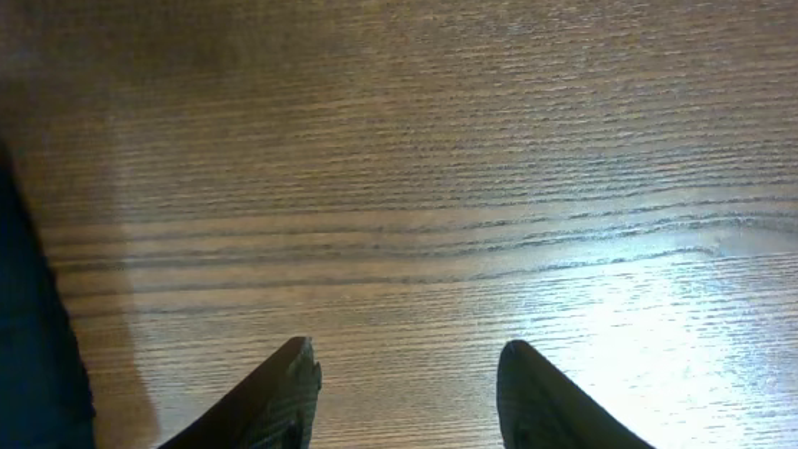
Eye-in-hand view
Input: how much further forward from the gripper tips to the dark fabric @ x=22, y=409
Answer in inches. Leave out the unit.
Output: 2.0
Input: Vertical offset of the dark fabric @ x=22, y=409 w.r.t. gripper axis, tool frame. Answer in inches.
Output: 3.0 down
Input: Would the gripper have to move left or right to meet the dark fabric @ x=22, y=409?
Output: left
